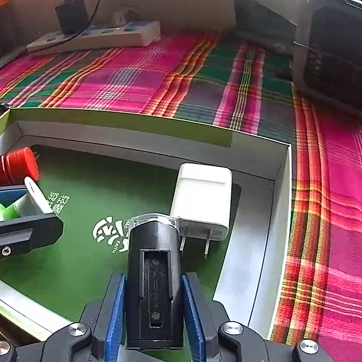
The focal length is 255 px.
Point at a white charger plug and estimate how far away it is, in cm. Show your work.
Position in the image: (203, 200)
Edges: (170, 207), (230, 214)
Size in the image = √((230 - 170)² + (214 - 207)²) = 60 px
True size ≈ 3.2 cm
Depth = focal length · true size / size in the image = 255 · 3.2 / 60 = 13.6 cm
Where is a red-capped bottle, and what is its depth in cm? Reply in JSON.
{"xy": [4, 169], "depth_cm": 16.0}
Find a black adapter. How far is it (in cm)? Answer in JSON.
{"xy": [72, 17], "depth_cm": 32.9}
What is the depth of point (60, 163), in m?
0.195
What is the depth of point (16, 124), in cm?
21.6
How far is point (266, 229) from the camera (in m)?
0.144
